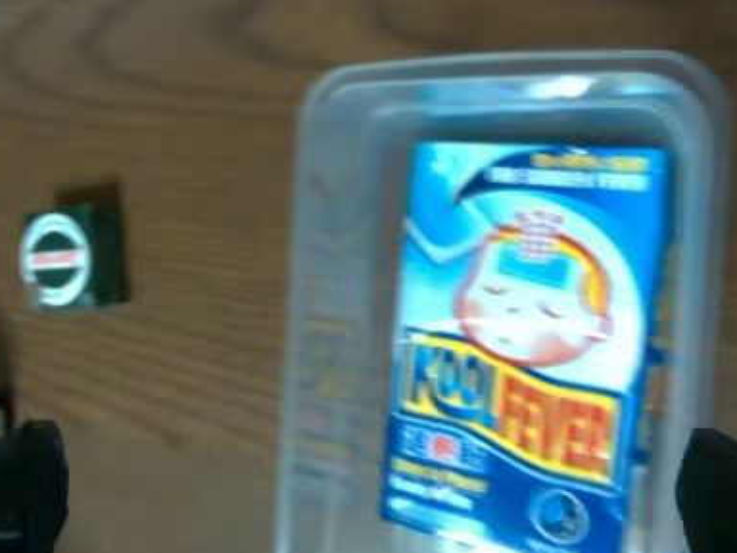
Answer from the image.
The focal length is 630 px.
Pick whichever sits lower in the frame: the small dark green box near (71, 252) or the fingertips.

the fingertips

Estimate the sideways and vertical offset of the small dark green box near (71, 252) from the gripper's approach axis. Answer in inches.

7.0 inches left, 3.2 inches down

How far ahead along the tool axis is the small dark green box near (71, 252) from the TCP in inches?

10.1 inches

